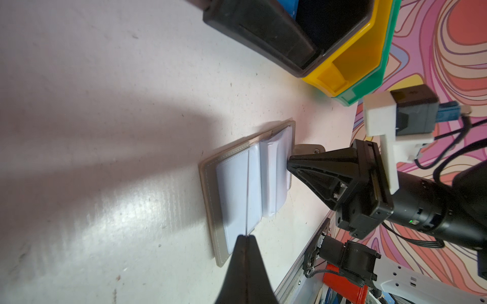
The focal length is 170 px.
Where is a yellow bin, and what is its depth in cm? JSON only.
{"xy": [355, 59], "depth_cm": 23.7}
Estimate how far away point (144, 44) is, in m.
0.088
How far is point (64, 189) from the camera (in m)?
0.078
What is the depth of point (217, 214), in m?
0.151
